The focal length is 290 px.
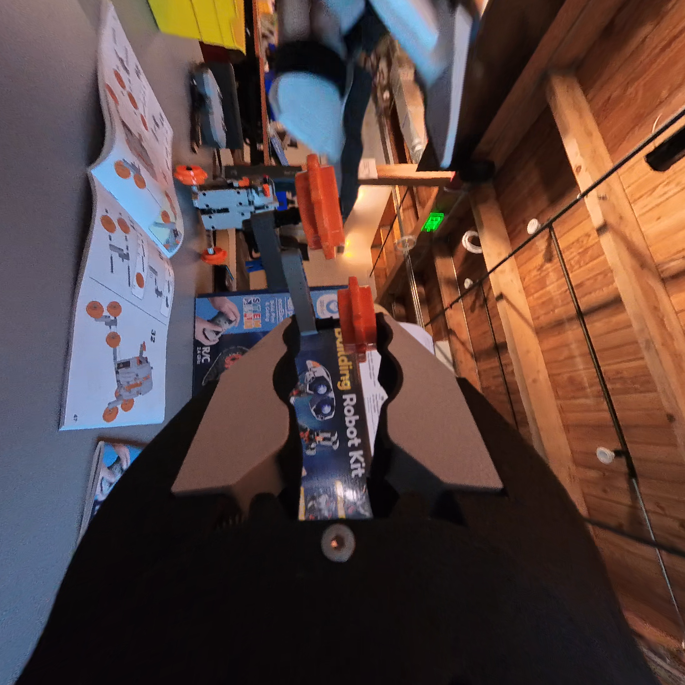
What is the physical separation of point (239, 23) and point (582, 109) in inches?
132.89

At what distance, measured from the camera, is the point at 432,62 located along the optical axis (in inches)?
5.05

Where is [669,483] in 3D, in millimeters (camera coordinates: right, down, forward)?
(2410, 1037, 2118)

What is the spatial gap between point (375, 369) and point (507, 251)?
368.3 cm

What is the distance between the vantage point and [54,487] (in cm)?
16.4

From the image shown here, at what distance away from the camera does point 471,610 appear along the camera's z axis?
0.043 metres

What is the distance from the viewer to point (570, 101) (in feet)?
8.055

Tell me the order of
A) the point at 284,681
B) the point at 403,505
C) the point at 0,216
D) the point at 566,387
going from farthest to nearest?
the point at 566,387 → the point at 0,216 → the point at 403,505 → the point at 284,681

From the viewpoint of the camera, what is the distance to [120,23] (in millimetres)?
273

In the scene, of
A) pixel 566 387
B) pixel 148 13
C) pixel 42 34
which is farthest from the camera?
pixel 566 387

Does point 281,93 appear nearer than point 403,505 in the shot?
No

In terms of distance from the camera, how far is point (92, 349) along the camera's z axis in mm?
199

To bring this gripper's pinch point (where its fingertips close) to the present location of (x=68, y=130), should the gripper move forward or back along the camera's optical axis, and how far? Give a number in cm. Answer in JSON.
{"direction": "forward", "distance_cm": 4.4}

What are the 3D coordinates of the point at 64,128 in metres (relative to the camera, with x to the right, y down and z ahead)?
(-0.187, -0.144, 0.193)

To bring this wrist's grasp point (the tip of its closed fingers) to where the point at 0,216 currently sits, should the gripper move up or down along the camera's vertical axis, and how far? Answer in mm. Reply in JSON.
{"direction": "up", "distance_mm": 51}

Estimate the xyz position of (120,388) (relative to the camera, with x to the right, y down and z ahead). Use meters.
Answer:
(-0.175, 0.036, 0.226)

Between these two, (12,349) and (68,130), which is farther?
(68,130)

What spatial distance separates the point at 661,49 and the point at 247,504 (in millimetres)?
3554

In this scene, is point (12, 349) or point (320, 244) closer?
point (320, 244)

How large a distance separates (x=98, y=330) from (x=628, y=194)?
333.7 cm

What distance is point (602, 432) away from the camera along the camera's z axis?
2.576m

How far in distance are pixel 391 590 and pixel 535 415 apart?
3.599 m

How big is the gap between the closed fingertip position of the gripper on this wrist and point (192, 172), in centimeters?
34.7

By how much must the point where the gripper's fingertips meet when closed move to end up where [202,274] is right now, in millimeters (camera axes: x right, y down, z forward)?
(-217, -93, 296)

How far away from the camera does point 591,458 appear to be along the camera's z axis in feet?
8.839

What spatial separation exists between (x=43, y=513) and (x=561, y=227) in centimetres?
374.1

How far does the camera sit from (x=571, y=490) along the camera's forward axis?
2.801 meters
